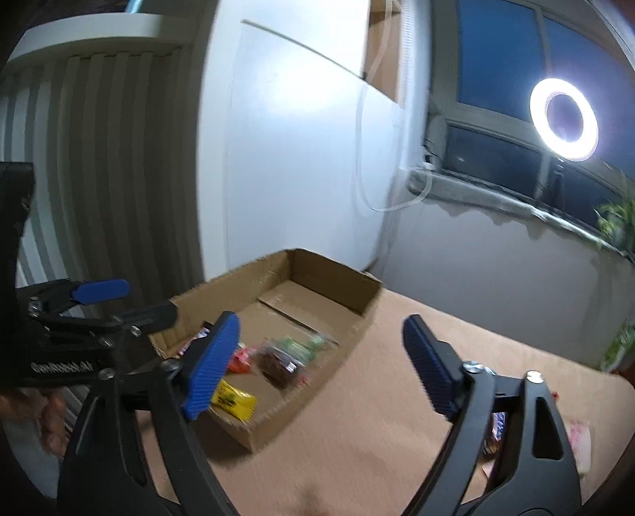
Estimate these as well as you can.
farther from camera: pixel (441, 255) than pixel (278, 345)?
Yep
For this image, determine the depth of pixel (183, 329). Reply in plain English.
By my estimate, pixel (183, 329) is 246 millimeters from the camera.
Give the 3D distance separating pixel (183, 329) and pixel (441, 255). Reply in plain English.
Measured in 3D, the distance from pixel (183, 329) to pixel (441, 255) is 737 millimeters.
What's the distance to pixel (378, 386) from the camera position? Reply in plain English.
Pixel (378, 386) appears at a camera distance of 234 millimeters.
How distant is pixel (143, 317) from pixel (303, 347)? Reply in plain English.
Pixel (303, 347) and pixel (143, 317) sit about 196 millimeters from each other.
